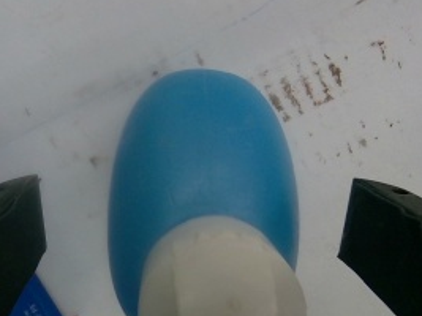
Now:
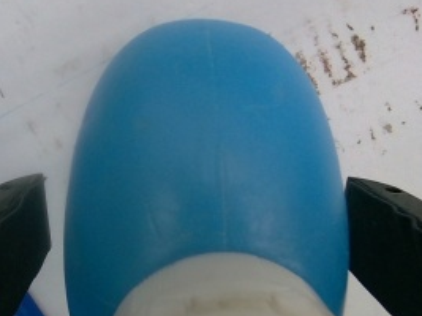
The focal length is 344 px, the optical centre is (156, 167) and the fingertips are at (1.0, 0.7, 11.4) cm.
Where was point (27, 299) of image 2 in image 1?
[43, 295]
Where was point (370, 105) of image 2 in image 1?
[347, 122]
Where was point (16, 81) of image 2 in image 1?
[41, 102]
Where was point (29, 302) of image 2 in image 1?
[45, 297]
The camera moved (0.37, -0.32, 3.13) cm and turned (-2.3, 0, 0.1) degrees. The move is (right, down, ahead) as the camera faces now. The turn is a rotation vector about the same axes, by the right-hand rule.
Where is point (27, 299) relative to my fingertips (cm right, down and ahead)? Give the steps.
Same point in image 1: (43, 295)
Lens distortion: small
Corrected for the turn = (43, 295) rotated by (2.3, 0, -0.1) degrees = (45, 280)
Parallax in y = 280 - 299 = -19 px
Pixels from centre = 280 - 167 = 113 px
Depth = (focal length * move down - pixels from centre * move ahead) / parallax = (344 * (-0.32) - 113 * 3.13) / (-19) = (-110.08 - 353.69) / (-19) = -463.77 / (-19) = 24.4 cm
Right of the camera = (x - centre x) * depth / focal length = (27 - 156) * 24.4 / 344 = -9.2 cm
Down from the camera = (y - centre y) * depth / focal length = (299 - 167) * 24.4 / 344 = 9.4 cm
Offset = (right, down, depth) - fingertips = (-9.2, 9.4, 24.4) - (1.0, 0.7, 11.4) = (-10.2, 8.7, 13.0) cm
Between the fingers? no
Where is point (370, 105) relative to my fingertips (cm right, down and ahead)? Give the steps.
Same point in image 1: (347, 122)
Lens distortion: small
Corrected for the turn = (347, 122) rotated by (2.3, 0, -0.1) degrees = (348, 108)
Parallax in x = 348 - 370 = -22 px
Pixels from centre = 348 - 156 = 192 px
Depth = (focal length * move right - pixels from centre * move ahead) / parallax = (344 * 0.37 - 192 * 3.13) / (-22) = (127.28 - 600.96) / (-22) = -473.68 / (-22) = 21.5 cm
Right of the camera: about 13.5 cm
Down from the camera: about -4.0 cm
Offset = (right, down, depth) - fingertips = (13.5, -4.0, 21.5) - (1.0, 0.7, 11.4) = (12.5, -4.7, 10.1) cm
Between the fingers? no
